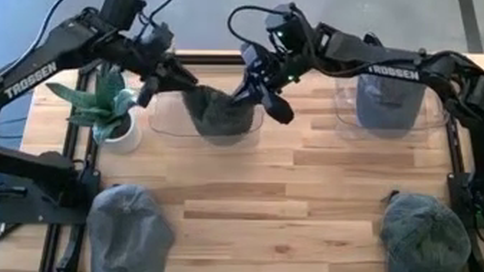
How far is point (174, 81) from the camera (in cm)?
87.5
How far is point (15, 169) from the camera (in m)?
0.800
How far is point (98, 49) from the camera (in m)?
0.781
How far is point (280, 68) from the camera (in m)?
0.853
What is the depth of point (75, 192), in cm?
96.7
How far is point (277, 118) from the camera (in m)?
0.848
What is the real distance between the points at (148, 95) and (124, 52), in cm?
9.8
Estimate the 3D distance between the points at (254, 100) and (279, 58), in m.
0.097
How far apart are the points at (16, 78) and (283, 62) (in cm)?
44.7
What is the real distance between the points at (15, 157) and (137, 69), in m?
0.259
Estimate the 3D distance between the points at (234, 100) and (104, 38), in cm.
26.5
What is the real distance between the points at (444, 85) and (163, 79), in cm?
49.1
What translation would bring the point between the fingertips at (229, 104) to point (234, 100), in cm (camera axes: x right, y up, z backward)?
1.2, 0.8, 1.4
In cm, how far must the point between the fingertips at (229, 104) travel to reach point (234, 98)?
2.1
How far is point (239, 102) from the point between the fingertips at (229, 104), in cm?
2.3
